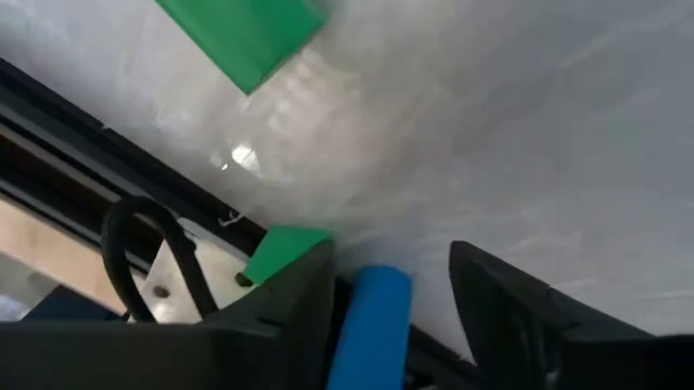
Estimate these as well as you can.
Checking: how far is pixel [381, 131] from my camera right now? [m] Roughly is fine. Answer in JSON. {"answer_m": 0.13}
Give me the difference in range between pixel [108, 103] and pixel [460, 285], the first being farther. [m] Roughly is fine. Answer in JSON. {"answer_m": 0.05}
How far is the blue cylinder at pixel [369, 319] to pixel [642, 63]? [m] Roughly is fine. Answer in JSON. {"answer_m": 0.13}
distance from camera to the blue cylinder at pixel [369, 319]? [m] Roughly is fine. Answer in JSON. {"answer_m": 0.15}
